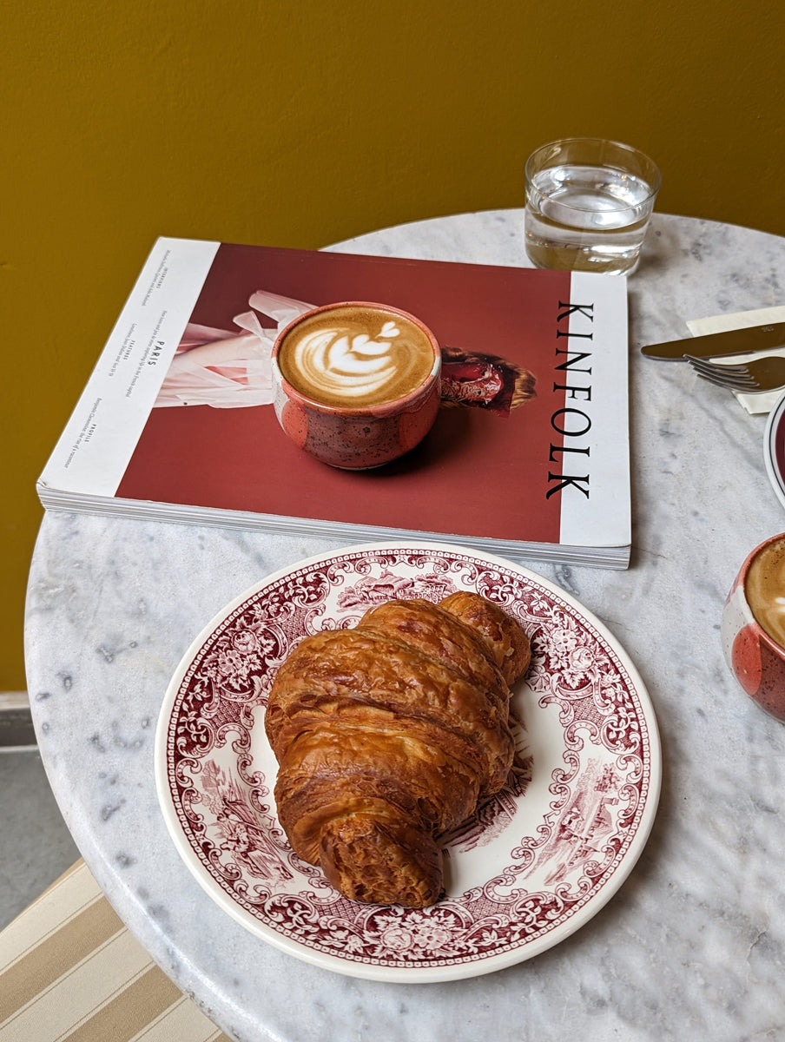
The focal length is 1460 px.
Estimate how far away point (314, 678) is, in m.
0.635
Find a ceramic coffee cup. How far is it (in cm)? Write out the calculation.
Location: (355, 382)
Edge pixels: (274, 376), (439, 389)
Apparent size = √((439 - 274)² + (389 - 376)²) = 166 px
True size ≈ 8.6 cm
Distance from the camera = focal length × true size / apparent size = 1460 × 8.6 / 166 = 75.6 cm
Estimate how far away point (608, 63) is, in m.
1.013
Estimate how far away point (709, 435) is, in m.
0.805
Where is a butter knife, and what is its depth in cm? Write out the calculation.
Location: (721, 343)
Edge pixels: (643, 353), (784, 334)
Apparent size = √((784 - 643)² + (353 - 334)²) = 142 px
True size ≈ 8.3 cm
Distance from the camera = focal length × true size / apparent size = 1460 × 8.3 / 142 = 85.3 cm
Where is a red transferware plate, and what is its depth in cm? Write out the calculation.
Location: (493, 851)
Edge pixels: (155, 747), (656, 801)
Apparent size = √((656 - 155)² + (801 - 747)²) = 504 px
True size ≈ 22.2 cm
Distance from the camera = focal length × true size / apparent size = 1460 × 22.2 / 504 = 64.3 cm
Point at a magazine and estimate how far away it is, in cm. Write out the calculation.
Location: (451, 484)
Edge pixels: (83, 392), (625, 418)
Apparent size = √((625 - 83)² + (418 - 392)²) = 543 px
True size ≈ 29.8 cm
Distance from the camera = focal length × true size / apparent size = 1460 × 29.8 / 543 = 80.1 cm
